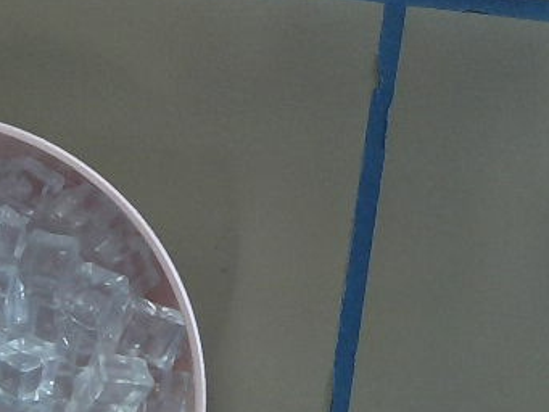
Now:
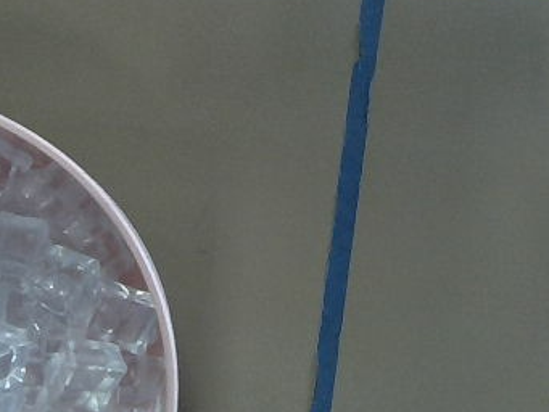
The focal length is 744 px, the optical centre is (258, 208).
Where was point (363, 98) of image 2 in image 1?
[381, 125]
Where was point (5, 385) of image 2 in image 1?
[35, 397]
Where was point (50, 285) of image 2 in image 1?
[80, 301]
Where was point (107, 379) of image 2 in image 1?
[134, 392]
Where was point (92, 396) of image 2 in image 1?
[119, 409]
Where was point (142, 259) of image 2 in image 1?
[173, 278]
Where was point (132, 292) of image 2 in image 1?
[159, 308]
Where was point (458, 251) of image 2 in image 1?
[471, 273]
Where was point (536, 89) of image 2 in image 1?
[548, 118]
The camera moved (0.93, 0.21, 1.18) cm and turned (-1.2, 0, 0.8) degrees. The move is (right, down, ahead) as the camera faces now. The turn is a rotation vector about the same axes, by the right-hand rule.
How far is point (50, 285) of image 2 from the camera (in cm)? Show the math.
Same point in image 1: (80, 301)
Lens distortion: small
Without the rotation = (80, 301) rotated by (1.2, 0, -0.8) degrees = (82, 288)
Disparity in x = 82 - 50 = 32 px
Pixels from centre = 82 - 258 = -176 px
Depth = (focal length * move right - pixels from centre * move ahead) / disparity = (744 * 0.93 - (-176) * 1.18) / 32 = (691.92 - (-207.68)) / 32 = 899.6 / 32 = 28.1 cm
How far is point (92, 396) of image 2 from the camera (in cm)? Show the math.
Same point in image 1: (119, 409)
Lens distortion: small
Without the rotation = (119, 409) rotated by (1.2, 0, -0.8) degrees = (122, 394)
Disparity in x = 122 - 92 = 30 px
Pixels from centre = 122 - 258 = -136 px
Depth = (focal length * move right - pixels from centre * move ahead) / disparity = (744 * 0.93 - (-136) * 1.18) / 30 = (691.92 - (-160.48)) / 30 = 852.4 / 30 = 28.4 cm
